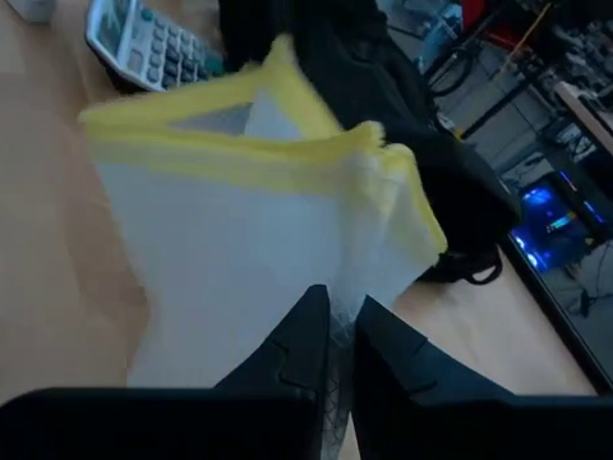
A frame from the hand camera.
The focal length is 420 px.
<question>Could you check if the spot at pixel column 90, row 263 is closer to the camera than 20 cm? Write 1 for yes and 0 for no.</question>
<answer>0</answer>
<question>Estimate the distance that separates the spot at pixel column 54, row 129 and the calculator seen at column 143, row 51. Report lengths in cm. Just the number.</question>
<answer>12.2</answer>
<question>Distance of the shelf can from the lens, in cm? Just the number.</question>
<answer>shelf can not found</answer>
